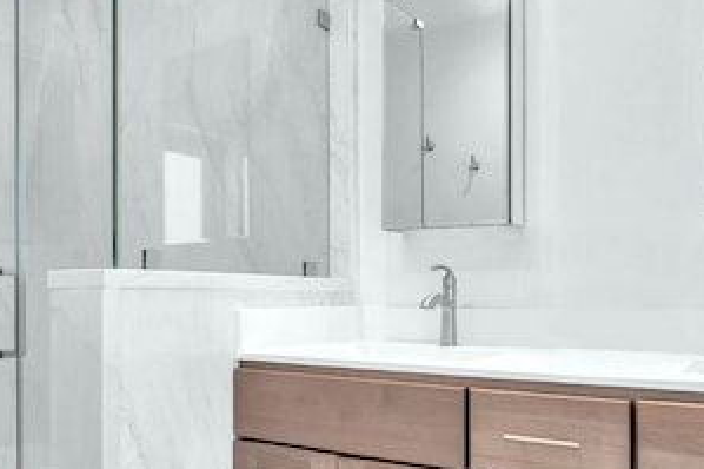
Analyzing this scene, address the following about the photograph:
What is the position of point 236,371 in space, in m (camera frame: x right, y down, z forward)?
(-0.27, 0.32, 1.66)

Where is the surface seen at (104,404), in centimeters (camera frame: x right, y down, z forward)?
(-47, 33, 136)

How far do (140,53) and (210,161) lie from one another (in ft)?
1.04

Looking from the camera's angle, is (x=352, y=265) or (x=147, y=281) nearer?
(x=147, y=281)

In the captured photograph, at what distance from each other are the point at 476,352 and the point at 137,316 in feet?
2.71

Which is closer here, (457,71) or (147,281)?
(147,281)

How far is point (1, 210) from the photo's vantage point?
1.89m

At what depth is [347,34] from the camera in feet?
7.45

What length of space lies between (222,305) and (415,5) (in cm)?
103

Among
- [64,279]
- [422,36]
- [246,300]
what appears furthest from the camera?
[422,36]

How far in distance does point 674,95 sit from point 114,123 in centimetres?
130

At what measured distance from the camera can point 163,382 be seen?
58.1 inches

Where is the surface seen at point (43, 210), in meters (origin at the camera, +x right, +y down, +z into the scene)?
(-0.78, -0.05, 1.86)

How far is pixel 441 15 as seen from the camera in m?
2.04

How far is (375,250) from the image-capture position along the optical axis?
214 cm

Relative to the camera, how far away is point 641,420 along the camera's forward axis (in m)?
1.16

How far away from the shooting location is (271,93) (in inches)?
85.0

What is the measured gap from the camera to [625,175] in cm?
177

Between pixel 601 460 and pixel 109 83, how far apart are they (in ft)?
4.39

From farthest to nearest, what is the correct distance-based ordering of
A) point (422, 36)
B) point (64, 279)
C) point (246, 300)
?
1. point (422, 36)
2. point (246, 300)
3. point (64, 279)

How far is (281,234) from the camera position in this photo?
211 centimetres

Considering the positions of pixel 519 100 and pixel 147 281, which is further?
pixel 519 100

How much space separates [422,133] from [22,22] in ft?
3.44
